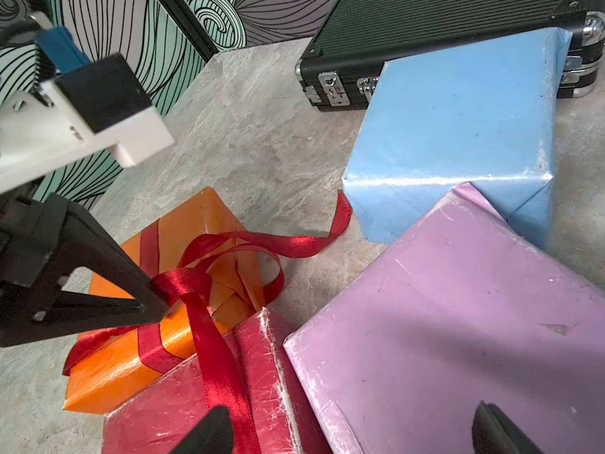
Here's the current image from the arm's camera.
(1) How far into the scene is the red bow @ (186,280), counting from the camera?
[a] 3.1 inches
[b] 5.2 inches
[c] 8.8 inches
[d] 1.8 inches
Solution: [c] 8.8 inches
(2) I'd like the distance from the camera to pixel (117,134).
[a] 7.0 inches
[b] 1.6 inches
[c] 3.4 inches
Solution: [a] 7.0 inches
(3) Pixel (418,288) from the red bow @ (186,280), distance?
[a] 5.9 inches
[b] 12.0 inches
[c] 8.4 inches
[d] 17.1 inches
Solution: [a] 5.9 inches
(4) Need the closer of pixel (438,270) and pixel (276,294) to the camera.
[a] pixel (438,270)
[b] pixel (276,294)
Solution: [a] pixel (438,270)
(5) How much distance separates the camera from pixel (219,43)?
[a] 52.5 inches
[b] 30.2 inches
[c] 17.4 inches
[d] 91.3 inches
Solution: [b] 30.2 inches
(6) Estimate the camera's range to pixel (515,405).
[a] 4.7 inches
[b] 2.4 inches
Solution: [a] 4.7 inches
